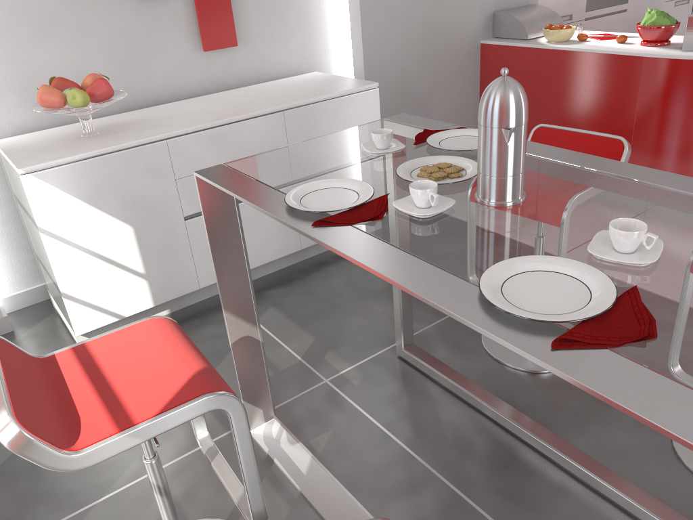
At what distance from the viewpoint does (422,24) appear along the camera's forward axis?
386 centimetres

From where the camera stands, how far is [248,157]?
5.92 feet

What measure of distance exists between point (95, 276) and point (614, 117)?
302cm

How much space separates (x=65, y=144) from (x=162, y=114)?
0.52 metres

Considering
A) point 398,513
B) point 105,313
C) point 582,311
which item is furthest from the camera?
point 105,313

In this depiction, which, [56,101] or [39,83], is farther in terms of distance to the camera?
[39,83]

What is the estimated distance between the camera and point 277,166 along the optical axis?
1.71 metres

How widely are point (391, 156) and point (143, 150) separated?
4.44 feet

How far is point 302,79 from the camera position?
347 cm

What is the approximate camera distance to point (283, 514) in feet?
6.08

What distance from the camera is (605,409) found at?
2.14m

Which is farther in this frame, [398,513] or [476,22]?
[476,22]

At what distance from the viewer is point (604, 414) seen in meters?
2.12

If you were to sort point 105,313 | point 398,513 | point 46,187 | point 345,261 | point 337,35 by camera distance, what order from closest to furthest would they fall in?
point 398,513 → point 46,187 → point 105,313 → point 345,261 → point 337,35

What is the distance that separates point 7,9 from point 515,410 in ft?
9.06

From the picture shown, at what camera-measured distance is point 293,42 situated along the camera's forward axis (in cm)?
359

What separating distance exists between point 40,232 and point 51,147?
39cm

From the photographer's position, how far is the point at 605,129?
3672 mm

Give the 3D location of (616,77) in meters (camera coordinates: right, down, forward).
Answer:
(1.58, -1.06, 3.50)

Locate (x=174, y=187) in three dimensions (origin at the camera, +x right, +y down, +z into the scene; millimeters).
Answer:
(-783, -328, 2728)

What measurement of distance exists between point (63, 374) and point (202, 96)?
2.26 meters

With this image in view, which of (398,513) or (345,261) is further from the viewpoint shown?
(345,261)

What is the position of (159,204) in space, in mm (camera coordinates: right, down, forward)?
(-846, -252, 2712)
